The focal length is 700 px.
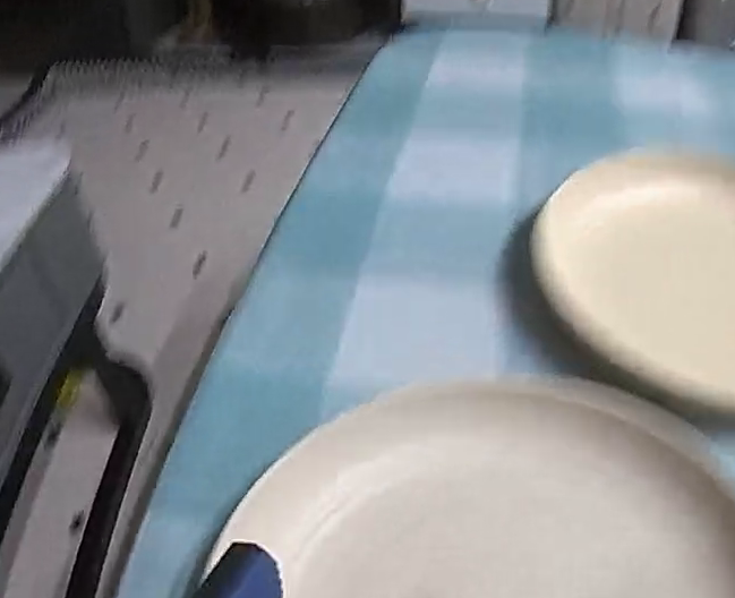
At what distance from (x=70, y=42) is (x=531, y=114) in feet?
5.620

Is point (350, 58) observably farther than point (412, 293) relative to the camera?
Yes

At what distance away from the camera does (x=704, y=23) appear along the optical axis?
1379 millimetres

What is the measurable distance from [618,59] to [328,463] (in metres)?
0.466

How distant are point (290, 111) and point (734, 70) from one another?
1047 mm

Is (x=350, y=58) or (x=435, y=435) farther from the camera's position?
(x=350, y=58)

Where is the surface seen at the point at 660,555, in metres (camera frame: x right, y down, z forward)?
(0.103, 0.092, 0.220)

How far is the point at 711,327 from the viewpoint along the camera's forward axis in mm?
315

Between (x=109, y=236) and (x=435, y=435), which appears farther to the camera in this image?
(x=109, y=236)

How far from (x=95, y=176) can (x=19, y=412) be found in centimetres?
85.5

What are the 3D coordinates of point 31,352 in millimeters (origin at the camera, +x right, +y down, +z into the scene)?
(-327, 44, 614)

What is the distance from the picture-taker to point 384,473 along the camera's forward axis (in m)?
0.251

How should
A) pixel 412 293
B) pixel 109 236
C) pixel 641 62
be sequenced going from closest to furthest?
pixel 412 293
pixel 641 62
pixel 109 236

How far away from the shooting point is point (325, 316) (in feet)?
1.120

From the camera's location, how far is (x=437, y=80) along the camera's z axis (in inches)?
20.71

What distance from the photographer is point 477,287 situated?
35.0cm

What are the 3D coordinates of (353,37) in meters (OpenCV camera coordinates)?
(-0.056, -0.669, 1.708)

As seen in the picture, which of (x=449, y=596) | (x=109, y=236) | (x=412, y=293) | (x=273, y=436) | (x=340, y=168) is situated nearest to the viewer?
(x=449, y=596)

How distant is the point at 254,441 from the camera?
28.9 cm

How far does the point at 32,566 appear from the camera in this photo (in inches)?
28.45

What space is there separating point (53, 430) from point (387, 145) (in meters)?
0.664

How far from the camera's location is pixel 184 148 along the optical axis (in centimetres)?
137.3

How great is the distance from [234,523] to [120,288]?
36.28 inches
